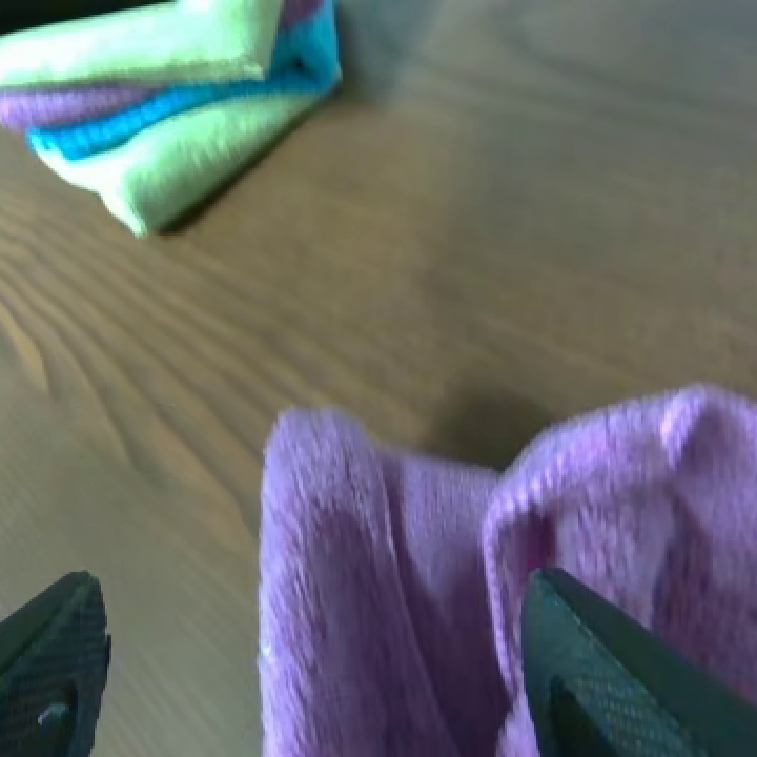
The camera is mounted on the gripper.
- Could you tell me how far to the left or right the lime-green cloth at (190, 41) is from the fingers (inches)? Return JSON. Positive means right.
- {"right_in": -1.8}
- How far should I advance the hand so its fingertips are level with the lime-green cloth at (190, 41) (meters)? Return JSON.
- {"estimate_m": 0.218}
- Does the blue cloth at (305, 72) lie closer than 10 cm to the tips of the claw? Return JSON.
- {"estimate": false}
